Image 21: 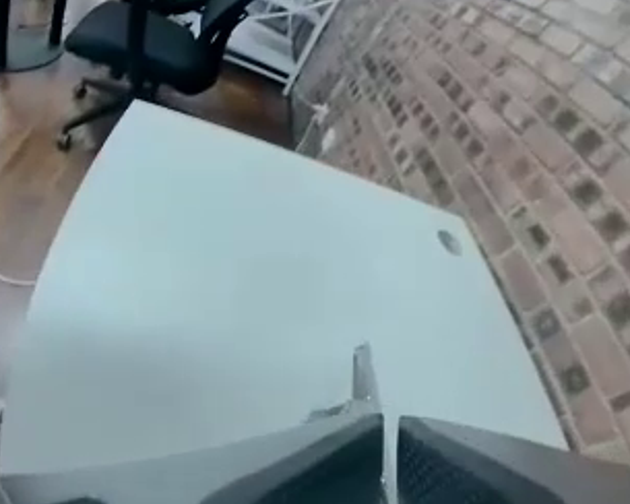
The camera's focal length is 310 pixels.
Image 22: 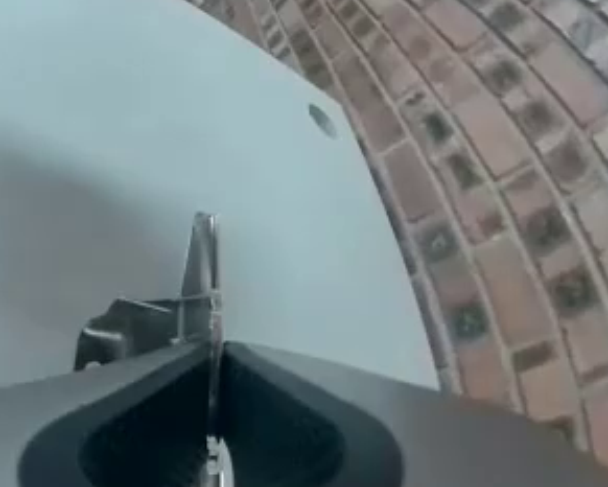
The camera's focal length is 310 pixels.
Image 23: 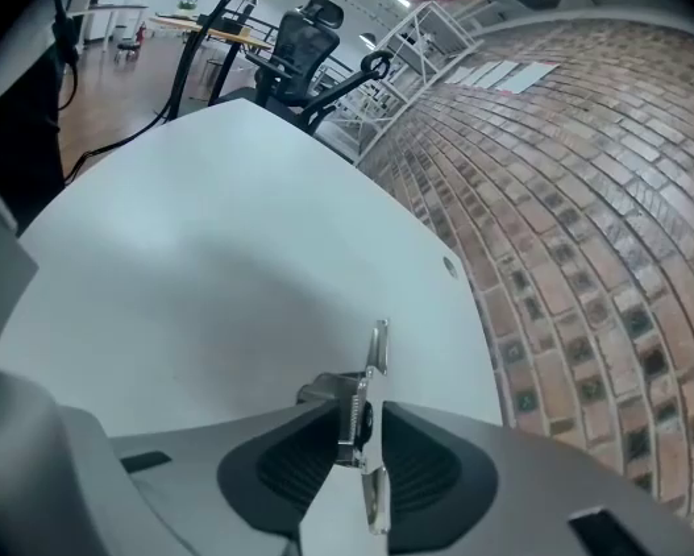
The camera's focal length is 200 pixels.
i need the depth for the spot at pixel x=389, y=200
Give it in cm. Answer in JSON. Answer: {"value_cm": 37.2}
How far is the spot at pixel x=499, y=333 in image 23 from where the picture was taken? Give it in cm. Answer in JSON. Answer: {"value_cm": 32.4}
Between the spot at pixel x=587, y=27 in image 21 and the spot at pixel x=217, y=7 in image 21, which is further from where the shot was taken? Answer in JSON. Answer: {"value": "spot at pixel x=217, y=7 in image 21"}
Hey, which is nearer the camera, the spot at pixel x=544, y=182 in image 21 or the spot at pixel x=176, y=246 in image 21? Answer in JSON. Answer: {"value": "spot at pixel x=176, y=246 in image 21"}
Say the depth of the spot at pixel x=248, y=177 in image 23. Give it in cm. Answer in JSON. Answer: {"value_cm": 19.7}
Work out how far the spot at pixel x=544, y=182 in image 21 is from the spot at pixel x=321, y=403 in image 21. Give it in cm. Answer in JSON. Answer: {"value_cm": 50.1}
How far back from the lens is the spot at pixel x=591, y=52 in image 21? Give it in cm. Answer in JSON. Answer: {"value_cm": 35.9}
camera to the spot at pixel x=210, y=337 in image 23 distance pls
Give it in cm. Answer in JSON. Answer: {"value_cm": 11.4}
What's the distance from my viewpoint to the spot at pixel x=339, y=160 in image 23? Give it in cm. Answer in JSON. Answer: {"value_cm": 33.3}
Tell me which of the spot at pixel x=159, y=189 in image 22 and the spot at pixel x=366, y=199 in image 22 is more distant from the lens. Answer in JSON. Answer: {"value": "spot at pixel x=366, y=199 in image 22"}
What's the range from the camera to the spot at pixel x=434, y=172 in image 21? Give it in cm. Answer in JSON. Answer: {"value_cm": 70.3}
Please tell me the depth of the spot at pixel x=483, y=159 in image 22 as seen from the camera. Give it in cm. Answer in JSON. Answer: {"value_cm": 36.7}
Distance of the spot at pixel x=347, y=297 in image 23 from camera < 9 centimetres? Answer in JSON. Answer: {"value": false}
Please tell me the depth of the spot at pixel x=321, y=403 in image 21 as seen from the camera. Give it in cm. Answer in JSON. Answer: {"value_cm": 25.7}
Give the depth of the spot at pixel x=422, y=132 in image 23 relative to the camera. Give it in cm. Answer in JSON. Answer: {"value_cm": 112.0}
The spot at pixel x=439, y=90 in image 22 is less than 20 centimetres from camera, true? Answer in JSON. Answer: {"value": false}
